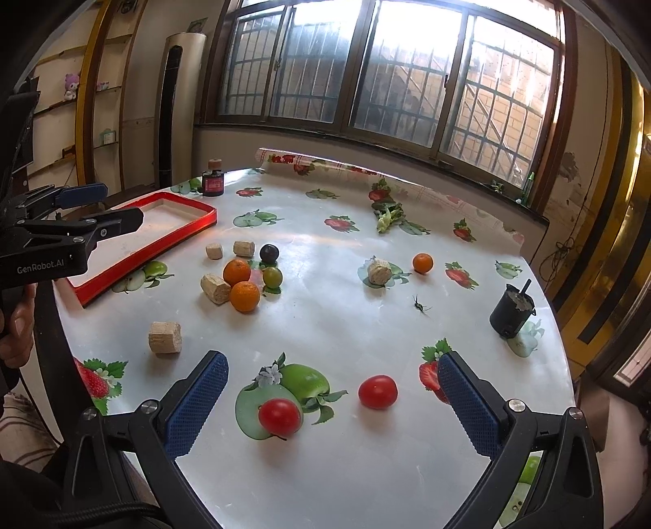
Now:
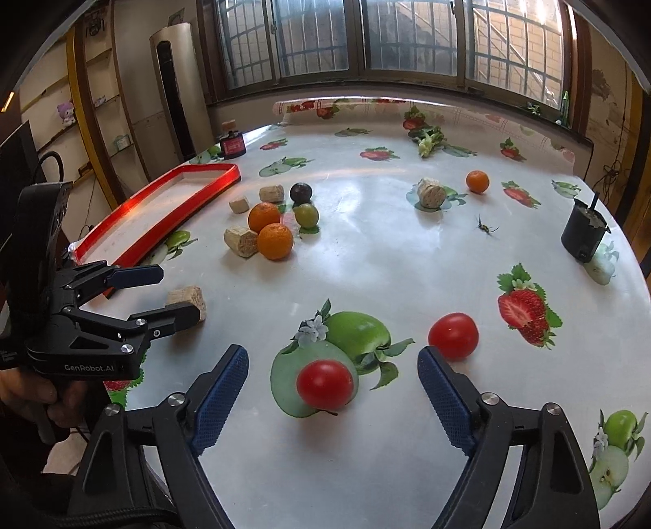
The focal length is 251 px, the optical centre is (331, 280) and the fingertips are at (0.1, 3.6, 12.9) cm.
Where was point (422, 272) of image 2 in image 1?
[360, 340]
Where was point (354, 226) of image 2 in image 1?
[310, 293]
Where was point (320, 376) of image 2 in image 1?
[277, 410]
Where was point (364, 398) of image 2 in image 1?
[307, 430]
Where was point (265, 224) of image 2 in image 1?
[238, 280]
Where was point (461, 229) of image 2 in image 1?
[399, 306]
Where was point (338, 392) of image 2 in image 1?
[290, 423]
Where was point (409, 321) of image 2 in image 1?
[345, 377]
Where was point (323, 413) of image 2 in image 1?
[276, 438]
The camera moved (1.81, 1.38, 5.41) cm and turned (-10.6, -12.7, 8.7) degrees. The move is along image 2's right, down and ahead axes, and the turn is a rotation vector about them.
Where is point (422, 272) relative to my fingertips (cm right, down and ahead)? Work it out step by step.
In image 1: (360, 340)
Lens distortion: too large to triangulate
Depth ≈ 21.3 cm
Right of the camera ≈ 8.0 cm
Down from the camera ≈ -0.7 cm
Offset = (right, down, depth) − fingertips = (8.0, -0.7, 21.3) − (0.1, 3.6, 12.9) = (7.9, -4.3, 8.4) cm
Between the fingers? no
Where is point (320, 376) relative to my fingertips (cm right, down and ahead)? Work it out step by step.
In image 1: (277, 410)
Lens distortion: too large to triangulate
Depth ≈ 12.8 cm
Right of the camera ≈ -0.6 cm
Down from the camera ≈ 5.2 cm
Offset = (right, down, depth) − fingertips = (-0.6, 5.2, 12.8) − (0.1, 3.6, 12.9) = (-0.7, 1.6, -0.1) cm
Between the fingers? maybe
